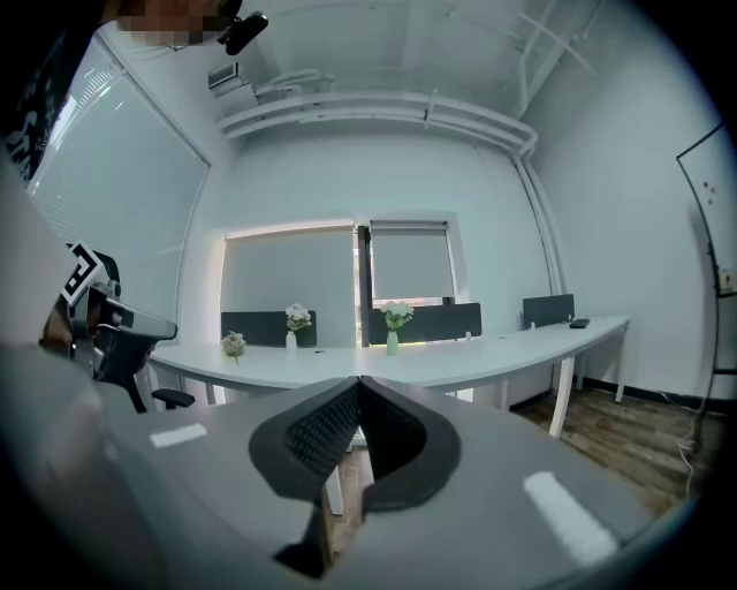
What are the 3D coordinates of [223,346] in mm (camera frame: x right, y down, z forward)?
(-782, 303, 773)

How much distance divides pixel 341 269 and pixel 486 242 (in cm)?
122.6

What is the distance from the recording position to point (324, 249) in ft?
4.50

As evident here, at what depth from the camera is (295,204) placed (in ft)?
4.26

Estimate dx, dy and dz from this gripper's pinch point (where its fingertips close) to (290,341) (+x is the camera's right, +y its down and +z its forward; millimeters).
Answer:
(-453, 254, 877)

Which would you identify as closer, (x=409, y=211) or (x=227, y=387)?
(x=227, y=387)

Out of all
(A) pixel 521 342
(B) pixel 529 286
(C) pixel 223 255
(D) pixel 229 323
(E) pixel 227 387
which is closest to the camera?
(E) pixel 227 387

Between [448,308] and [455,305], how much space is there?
0.178 ft

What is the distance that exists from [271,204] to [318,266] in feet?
2.33

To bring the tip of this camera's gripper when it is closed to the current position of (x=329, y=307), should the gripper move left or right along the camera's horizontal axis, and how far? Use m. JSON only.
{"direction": "left", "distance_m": 0.274}

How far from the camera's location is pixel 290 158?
4.544 feet

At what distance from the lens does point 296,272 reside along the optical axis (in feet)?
4.41

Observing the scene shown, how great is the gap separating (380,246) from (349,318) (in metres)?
0.65

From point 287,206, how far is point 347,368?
1.33m

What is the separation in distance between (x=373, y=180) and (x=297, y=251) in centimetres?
88.1

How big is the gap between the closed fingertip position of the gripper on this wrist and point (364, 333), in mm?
1301

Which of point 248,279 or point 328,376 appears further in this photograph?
point 248,279

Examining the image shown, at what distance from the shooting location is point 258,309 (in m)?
1.30

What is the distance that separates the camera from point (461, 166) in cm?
137.6

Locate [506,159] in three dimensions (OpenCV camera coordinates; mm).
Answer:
(1641, -1550, 1421)

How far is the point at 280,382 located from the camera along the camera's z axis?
514 mm

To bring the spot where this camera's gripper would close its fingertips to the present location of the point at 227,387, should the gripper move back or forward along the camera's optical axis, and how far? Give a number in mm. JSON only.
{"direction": "forward", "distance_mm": 411}

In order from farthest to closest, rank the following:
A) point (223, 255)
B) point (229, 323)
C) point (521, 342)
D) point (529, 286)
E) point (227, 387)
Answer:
point (223, 255), point (529, 286), point (229, 323), point (521, 342), point (227, 387)

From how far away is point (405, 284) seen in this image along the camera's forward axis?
1.39 m

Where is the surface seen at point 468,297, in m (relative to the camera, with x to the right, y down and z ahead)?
(0.767, 0.051, 1.206)

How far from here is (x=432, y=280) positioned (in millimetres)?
1396

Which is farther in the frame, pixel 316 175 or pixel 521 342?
pixel 316 175
